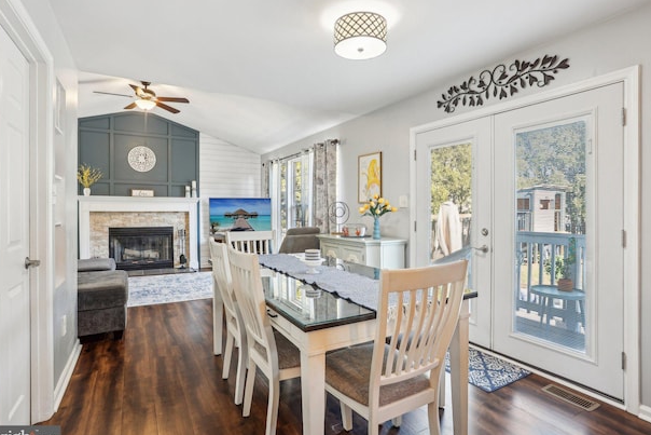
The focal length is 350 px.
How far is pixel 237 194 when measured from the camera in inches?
321

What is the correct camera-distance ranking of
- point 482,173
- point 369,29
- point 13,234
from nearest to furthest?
point 13,234 < point 369,29 < point 482,173

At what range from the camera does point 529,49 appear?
2598mm

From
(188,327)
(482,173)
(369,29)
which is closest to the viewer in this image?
(369,29)

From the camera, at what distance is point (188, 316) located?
4017 mm

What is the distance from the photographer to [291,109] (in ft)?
16.6

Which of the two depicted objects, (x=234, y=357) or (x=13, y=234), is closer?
(x=13, y=234)

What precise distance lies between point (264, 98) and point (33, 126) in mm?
2265

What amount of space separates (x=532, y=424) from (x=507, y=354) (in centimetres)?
89

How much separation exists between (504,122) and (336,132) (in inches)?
108

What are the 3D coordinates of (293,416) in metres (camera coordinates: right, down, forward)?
(-0.18, 1.15, 2.05)

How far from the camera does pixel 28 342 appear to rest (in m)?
1.93

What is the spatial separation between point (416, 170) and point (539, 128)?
1273mm

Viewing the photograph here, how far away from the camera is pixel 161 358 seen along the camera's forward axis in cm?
289

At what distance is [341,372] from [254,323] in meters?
0.50

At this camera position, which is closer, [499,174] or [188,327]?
[499,174]

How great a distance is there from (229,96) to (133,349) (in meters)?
3.64

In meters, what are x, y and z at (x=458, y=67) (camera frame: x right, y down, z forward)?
(1.11, -1.25, 2.95)

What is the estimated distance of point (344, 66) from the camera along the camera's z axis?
3.00 metres

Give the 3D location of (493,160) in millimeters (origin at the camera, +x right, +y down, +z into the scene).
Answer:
(1371, -467, 2873)

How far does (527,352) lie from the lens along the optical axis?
8.66 ft

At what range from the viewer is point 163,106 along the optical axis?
5.26 meters
